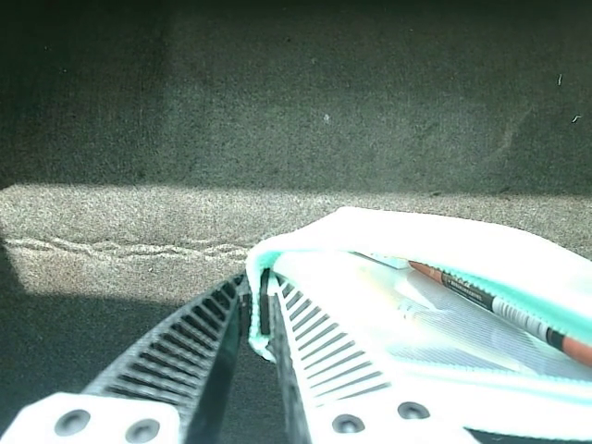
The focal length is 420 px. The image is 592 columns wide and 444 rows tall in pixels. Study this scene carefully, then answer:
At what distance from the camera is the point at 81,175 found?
25.8 centimetres

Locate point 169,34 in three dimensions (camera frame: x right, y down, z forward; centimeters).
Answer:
(-7.6, -11.4, 24.9)

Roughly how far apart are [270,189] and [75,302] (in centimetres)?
14.4

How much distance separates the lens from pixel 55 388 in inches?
10.77

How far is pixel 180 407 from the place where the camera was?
79 millimetres

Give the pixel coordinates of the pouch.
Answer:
[435, 305]

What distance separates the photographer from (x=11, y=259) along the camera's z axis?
26.5 centimetres

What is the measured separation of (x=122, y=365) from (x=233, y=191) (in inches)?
7.00

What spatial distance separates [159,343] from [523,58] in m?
0.25

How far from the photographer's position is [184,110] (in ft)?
0.83

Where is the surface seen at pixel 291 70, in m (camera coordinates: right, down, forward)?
(-0.004, -0.093, 0.248)

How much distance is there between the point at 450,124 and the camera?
24.8cm

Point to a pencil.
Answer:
(504,307)

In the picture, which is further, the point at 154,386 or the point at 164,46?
the point at 164,46

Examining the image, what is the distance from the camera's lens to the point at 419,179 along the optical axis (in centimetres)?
25.1

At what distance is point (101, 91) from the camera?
0.25m

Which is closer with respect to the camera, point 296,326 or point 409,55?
point 296,326

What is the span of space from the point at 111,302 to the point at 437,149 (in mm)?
222
